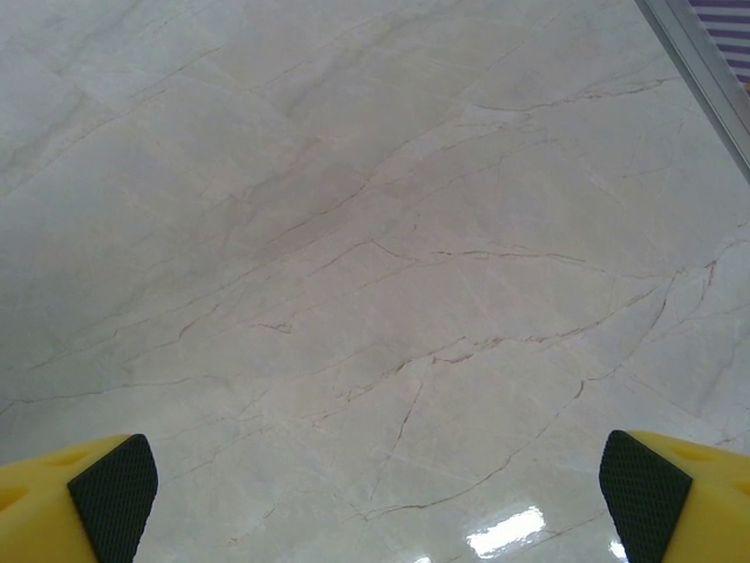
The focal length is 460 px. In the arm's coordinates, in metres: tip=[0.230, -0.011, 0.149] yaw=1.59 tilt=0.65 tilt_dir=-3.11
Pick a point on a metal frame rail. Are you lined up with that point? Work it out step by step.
Metal frame rail: at (691, 59)
Going straight down, the gripper lands at: (378, 406)
Gap right in the picture ≈ 0.184 m
Gap up in the picture ≈ 0.194 m
Picture right, in the arm's axes = (cos(yaw), sin(yaw)) = (cos(1.59), sin(1.59)) = (-0.019, 1.000)
Picture up, in the arm's axes = (-sin(yaw), cos(yaw)) = (-1.000, -0.019)
Move = gap right * picture right + gap up * picture up = 0.184 * (-0.019, 1.000) + 0.194 * (-1.000, -0.019) = (-0.197, 0.180) m
Goal = tip + move = (0.230, -0.011) + (-0.197, 0.180) = (0.033, 0.169) m
Distance to move = sqrt((-0.197)^2 + 0.180^2) = 0.267 m
Lined up (within 0.02 m)? 0.267 >= 0.02, so no
